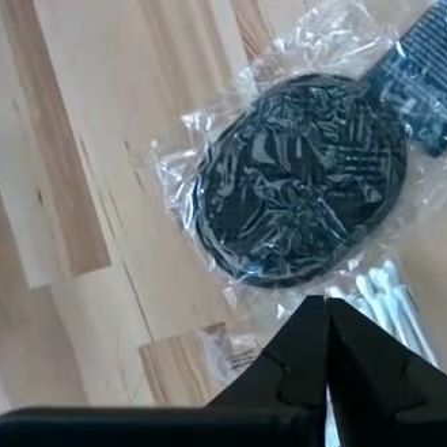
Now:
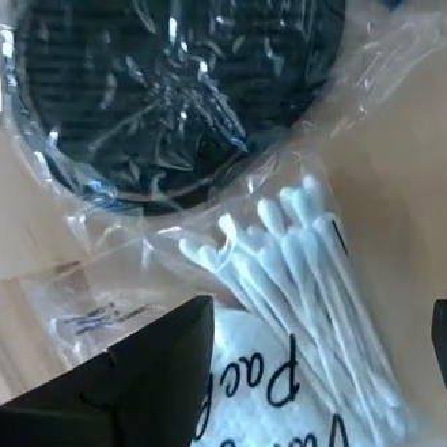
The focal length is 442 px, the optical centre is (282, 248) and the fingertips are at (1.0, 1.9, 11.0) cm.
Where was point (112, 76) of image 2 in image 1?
[261, 200]
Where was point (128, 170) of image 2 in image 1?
[270, 258]
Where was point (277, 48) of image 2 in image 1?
[367, 182]
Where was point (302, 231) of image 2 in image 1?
[386, 295]
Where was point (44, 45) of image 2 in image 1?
[220, 182]
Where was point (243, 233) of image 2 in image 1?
[346, 297]
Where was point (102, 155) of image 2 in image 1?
[253, 249]
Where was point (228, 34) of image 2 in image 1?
[337, 175]
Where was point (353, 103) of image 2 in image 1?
[414, 214]
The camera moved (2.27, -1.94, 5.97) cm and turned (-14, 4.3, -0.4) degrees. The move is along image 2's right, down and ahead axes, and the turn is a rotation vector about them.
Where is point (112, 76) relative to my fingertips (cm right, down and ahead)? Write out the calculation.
Match in image 1: (261, 200)
Lens distortion: small
Corrected for the turn = (261, 200) rotated by (14, -4.3, 0.4) degrees = (226, 84)
Parallax in x = 226 - 112 = 114 px
Pixels from centre = 226 - 282 = -56 px
Depth = (focal length × move right - pixels from centre × move ahead) / parallax = (442 × 2.27 - (-56) × 5.97) / 114 = (1003.34 - (-334.32)) / 114 = 1337.66 / 114 = 11.7 cm
Right of the camera = (x - centre x) × depth / focal length = (112 - 282) × 11.7 / 442 = -4.5 cm
Down from the camera = (y - centre y) × depth / focal length = (76 - 248) × 11.7 / 442 = -4.6 cm
Offset = (right, down, depth) - fingertips = (-4.5, -4.6, 11.7) - (1.0, 1.9, 11.0) = (-5.5, -6.5, 0.7) cm
Between the fingers? no
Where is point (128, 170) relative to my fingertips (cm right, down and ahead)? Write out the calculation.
Match in image 1: (270, 258)
Lens distortion: small
Corrected for the turn = (270, 258) rotated by (14, -4.3, 0.4) degrees = (236, 148)
Parallax in x = 236 - 128 = 108 px
Pixels from centre = 236 - 282 = -46 px
Depth = (focal length × move right - pixels from centre × move ahead) / parallax = (442 × 2.27 - (-46) × 5.97) / 108 = (1003.34 - (-274.62)) / 108 = 1277.96 / 108 = 11.8 cm
Right of the camera = (x - centre x) × depth / focal length = (128 - 282) × 11.8 / 442 = -4.1 cm
Down from the camera = (y - centre y) × depth / focal length = (170 - 248) × 11.8 / 442 = -2.1 cm
Offset = (right, down, depth) - fingertips = (-4.1, -2.1, 11.8) - (1.0, 1.9, 11.0) = (-5.1, -4.0, 0.8) cm
Between the fingers? no
